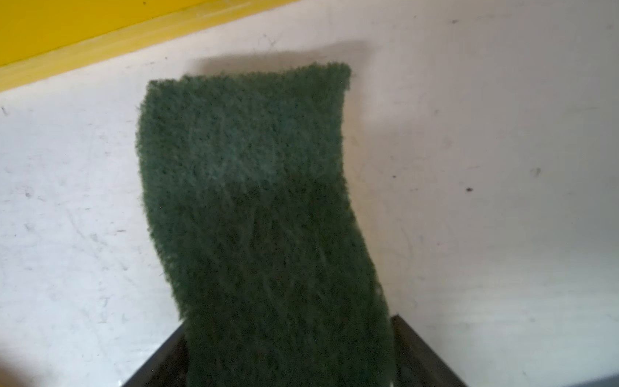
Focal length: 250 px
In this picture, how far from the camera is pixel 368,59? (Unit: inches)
3.8 inches
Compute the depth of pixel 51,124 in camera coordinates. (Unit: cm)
9.3 centimeters
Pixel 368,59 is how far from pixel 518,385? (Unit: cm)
13.4 centimeters
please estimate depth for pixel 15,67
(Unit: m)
0.084 meters
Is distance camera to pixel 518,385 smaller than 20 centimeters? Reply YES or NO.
YES
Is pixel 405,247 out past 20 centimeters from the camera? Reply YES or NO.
NO
